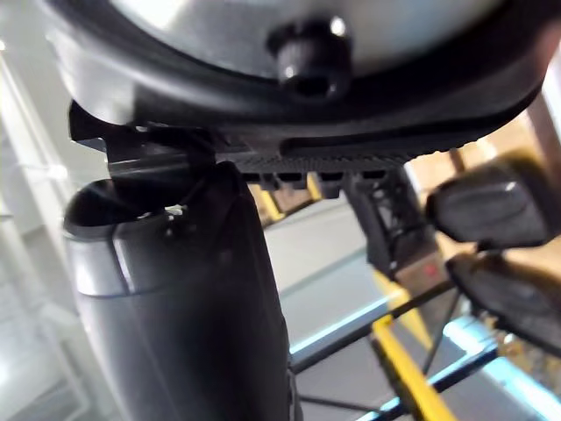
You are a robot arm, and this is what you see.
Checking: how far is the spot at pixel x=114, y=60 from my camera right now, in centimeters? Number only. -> 4.5
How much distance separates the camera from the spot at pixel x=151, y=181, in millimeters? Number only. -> 62
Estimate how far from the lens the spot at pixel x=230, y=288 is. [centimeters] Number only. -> 6.2
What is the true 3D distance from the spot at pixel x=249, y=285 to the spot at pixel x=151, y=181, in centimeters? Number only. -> 3.4
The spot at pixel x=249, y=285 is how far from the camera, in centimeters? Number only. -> 6.7
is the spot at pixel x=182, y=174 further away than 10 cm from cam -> no
